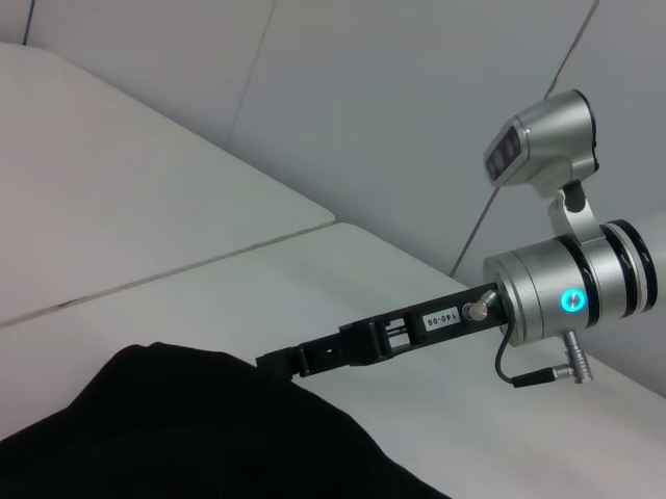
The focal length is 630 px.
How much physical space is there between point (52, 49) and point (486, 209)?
2.343 feet

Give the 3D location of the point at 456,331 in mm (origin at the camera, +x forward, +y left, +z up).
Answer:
(390, -80, -48)

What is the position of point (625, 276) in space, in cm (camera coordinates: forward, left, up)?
(37.2, -17.4, -1.3)

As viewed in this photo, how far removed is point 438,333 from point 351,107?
525 millimetres

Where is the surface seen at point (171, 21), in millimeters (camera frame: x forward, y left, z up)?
(922, 223, 335)

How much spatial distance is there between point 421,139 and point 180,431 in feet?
1.88

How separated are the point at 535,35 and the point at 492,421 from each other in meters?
0.47

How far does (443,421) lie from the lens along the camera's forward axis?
1.644 ft

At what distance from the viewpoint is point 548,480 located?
486 millimetres

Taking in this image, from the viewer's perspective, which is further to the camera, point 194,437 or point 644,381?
point 644,381

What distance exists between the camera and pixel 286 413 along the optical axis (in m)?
0.40

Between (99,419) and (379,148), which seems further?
(379,148)

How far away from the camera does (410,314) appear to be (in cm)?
39.1

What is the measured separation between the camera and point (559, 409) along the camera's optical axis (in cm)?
60.4

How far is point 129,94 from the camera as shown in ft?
3.21

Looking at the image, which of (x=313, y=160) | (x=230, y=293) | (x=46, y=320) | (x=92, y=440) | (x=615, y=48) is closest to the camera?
(x=92, y=440)

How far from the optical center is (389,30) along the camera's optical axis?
0.81 m

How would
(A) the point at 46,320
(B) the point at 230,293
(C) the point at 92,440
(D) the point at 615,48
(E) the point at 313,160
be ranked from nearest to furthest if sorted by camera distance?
(C) the point at 92,440 < (A) the point at 46,320 < (B) the point at 230,293 < (D) the point at 615,48 < (E) the point at 313,160

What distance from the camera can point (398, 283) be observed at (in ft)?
2.39

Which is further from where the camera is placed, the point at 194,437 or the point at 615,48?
the point at 615,48

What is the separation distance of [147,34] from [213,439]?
0.75m

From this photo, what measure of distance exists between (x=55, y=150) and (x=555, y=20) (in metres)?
0.58

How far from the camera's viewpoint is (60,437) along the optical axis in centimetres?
32.9
